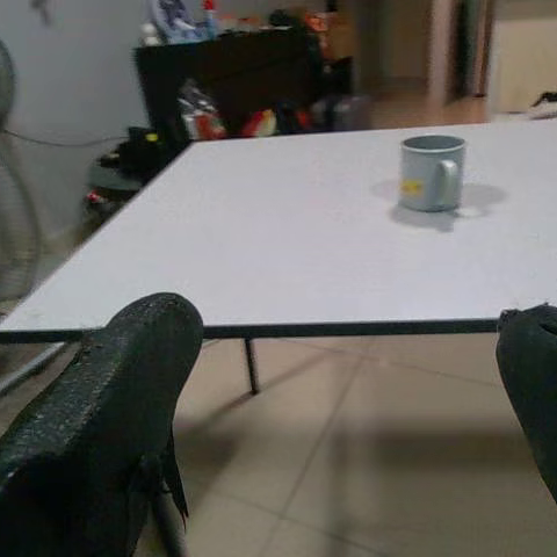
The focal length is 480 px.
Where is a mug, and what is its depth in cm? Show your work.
Position in the image: (434, 172)
Endpoints: (401, 172), (462, 174)
Size in pixels = sqrt((462 - 401)^2 + (174 - 172)^2) = 61 px
Actual size ≈ 6.6 cm
Distance from the camera = focal length * actual size / size in pixels = 480 * 6.6 / 61 = 51.9 cm
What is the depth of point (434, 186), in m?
0.507
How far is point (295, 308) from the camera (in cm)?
41.0
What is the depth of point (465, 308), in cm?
38.7
